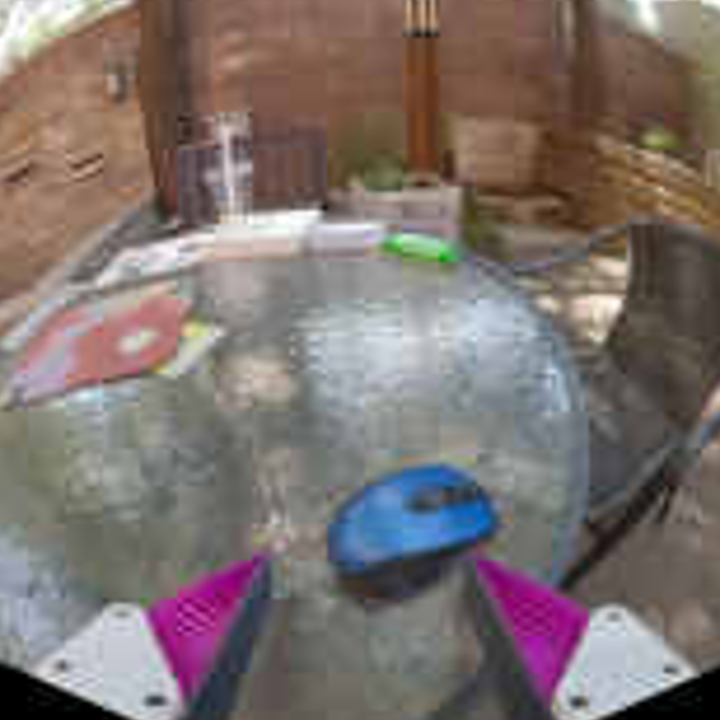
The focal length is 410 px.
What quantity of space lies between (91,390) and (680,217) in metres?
2.819

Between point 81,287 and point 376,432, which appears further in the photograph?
point 81,287

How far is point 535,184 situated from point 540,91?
1027 mm

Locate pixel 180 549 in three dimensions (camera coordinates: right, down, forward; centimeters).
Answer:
(-10.8, 10.9, 20.7)

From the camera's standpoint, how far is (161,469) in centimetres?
25.8

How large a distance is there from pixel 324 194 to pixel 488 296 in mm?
966

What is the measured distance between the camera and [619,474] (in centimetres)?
60.4

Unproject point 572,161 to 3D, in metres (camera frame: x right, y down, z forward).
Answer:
(1.690, -1.673, 2.695)

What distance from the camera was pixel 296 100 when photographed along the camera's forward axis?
2822 millimetres

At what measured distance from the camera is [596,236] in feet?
2.659

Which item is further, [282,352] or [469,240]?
[469,240]

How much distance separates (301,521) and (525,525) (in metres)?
0.133

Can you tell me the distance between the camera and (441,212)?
5.765 feet

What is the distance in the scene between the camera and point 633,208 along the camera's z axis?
220.5cm

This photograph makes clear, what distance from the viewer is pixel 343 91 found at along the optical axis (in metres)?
2.839

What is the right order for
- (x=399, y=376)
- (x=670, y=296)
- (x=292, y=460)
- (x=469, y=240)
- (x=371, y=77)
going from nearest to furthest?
(x=292, y=460), (x=399, y=376), (x=670, y=296), (x=469, y=240), (x=371, y=77)

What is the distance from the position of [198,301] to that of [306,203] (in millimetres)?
950

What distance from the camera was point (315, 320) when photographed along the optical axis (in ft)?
1.305

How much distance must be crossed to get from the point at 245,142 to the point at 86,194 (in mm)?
2489

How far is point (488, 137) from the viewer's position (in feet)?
9.860

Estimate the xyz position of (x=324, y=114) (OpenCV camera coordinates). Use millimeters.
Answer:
(-291, -2056, 2940)

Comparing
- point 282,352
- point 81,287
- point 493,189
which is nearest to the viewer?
point 282,352
